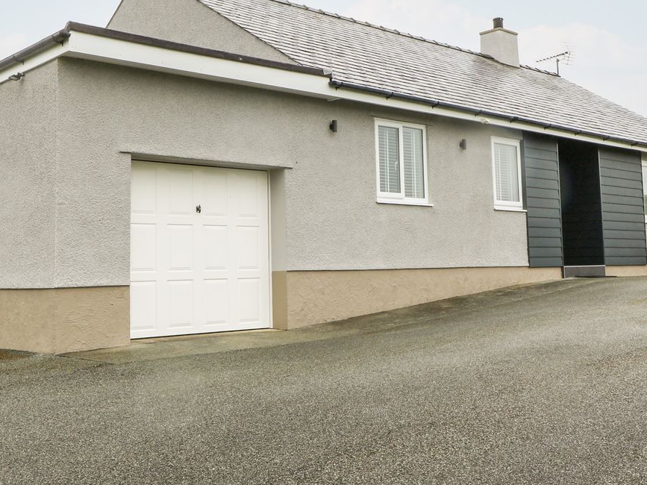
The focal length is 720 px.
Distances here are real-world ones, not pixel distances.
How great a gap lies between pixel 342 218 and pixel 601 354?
507 centimetres

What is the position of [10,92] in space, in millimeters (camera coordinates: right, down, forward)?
(-4089, -1966, 9172)

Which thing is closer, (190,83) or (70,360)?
(70,360)

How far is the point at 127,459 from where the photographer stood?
4.40 m

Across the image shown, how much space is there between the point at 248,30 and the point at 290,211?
372 centimetres

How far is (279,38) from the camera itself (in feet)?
41.0

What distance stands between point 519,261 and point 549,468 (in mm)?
10627

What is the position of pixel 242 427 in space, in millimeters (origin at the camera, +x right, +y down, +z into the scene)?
(-555, 1249, 4978)

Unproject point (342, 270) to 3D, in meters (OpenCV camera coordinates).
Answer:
(0.29, 0.42, 11.13)

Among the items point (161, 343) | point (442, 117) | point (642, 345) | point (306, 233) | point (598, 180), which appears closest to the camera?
point (642, 345)

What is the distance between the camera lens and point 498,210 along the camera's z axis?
44.9ft

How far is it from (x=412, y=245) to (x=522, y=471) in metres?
8.35

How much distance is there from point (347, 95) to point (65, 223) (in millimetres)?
4710

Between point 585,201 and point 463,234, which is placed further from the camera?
point 585,201

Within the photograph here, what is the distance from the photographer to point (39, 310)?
8.51 meters

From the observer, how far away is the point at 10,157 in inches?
360

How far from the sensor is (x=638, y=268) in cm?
1686

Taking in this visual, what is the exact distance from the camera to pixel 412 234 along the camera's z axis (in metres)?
12.1

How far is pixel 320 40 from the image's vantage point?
13.5m

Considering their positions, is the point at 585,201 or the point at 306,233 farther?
the point at 585,201

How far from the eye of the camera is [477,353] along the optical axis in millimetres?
7267

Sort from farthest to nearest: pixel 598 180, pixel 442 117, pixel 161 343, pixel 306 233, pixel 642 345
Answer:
pixel 598 180 → pixel 442 117 → pixel 306 233 → pixel 161 343 → pixel 642 345

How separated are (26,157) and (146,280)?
2156mm
